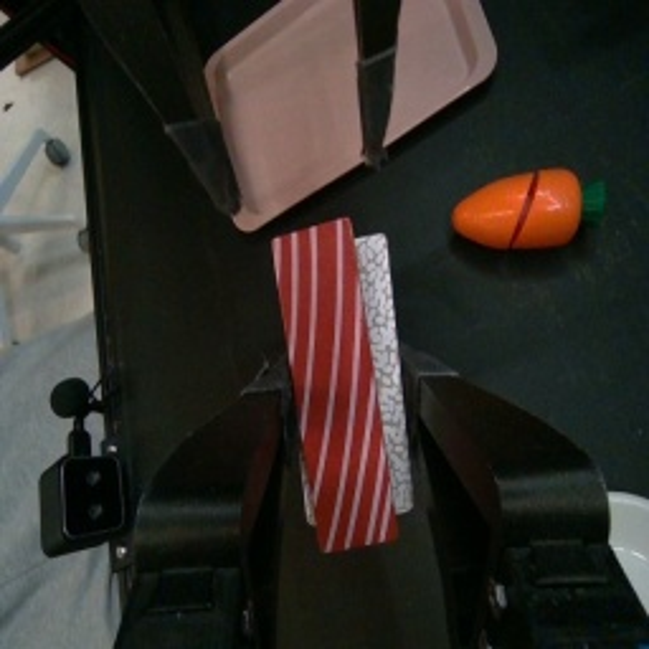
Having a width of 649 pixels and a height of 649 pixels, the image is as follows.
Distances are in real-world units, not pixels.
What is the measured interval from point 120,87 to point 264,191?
209 mm

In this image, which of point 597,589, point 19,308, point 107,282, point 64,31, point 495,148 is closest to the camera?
point 597,589

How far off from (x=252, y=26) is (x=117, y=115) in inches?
6.08

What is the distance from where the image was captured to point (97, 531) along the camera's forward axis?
0.855ft

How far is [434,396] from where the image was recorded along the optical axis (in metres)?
0.10

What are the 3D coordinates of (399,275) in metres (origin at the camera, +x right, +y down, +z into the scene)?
(0.047, -0.023, 0.258)

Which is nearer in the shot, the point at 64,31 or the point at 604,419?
the point at 604,419

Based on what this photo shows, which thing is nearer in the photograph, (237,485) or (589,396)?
(237,485)

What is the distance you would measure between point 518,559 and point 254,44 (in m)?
0.35

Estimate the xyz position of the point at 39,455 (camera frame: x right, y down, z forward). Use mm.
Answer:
(-350, 121, 480)

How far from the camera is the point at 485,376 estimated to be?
0.23 metres

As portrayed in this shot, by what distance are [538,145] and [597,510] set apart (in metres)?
0.23

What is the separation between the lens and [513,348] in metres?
0.23

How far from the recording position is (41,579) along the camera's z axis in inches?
17.73

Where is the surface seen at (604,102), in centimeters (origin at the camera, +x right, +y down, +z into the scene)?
(17.4, -10.3, 24.6)

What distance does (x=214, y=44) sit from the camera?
14.27 inches

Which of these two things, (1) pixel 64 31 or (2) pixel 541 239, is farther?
(1) pixel 64 31

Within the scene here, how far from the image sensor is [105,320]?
0.33 metres

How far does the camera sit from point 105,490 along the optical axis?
0.894 ft

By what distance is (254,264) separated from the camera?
0.30 meters

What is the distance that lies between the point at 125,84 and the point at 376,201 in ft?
0.93

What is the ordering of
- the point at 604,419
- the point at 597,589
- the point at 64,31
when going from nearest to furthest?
the point at 597,589
the point at 604,419
the point at 64,31

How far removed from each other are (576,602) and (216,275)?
27.8 centimetres
